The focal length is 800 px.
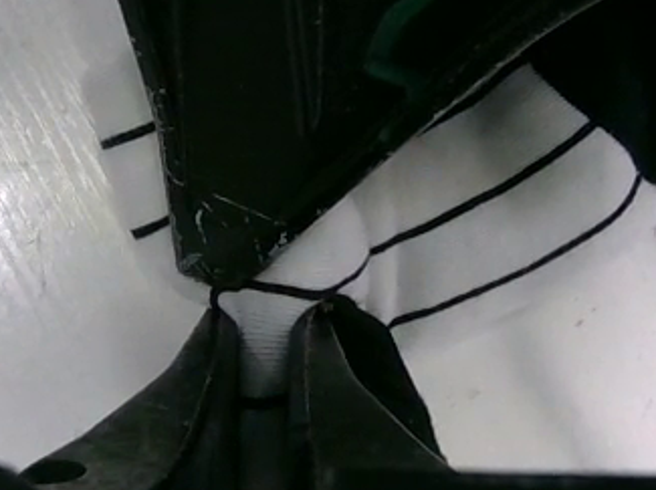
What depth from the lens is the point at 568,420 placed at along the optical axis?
17.5 centimetres

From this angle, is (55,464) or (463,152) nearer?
(55,464)

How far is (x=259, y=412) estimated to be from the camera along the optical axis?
5.12 inches

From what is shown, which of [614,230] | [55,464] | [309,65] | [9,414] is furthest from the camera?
[614,230]

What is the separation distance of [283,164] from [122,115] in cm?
5.4

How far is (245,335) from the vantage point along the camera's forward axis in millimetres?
131

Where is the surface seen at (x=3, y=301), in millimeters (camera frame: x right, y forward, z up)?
(-63, 150, -11)

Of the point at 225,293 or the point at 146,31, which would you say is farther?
the point at 225,293

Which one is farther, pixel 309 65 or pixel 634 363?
pixel 634 363

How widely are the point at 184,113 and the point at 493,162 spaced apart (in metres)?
0.08

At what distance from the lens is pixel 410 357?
167 millimetres

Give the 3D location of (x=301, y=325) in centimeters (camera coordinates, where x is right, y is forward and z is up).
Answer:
(-0.4, 13.0, -1.3)

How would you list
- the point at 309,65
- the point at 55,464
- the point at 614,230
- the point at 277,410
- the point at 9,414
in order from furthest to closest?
the point at 614,230, the point at 9,414, the point at 277,410, the point at 309,65, the point at 55,464

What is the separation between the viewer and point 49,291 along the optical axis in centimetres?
15.2

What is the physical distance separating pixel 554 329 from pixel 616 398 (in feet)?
0.07

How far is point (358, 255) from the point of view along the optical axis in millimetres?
141

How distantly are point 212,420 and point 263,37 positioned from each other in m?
0.05

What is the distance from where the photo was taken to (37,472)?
0.07 metres

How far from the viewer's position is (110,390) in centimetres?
15.5

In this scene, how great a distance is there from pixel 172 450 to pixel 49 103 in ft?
0.30

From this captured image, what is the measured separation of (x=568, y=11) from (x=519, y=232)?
0.08 meters

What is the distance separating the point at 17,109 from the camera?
0.489ft

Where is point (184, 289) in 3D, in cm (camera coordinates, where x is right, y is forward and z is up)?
(-2.8, 15.6, -0.9)
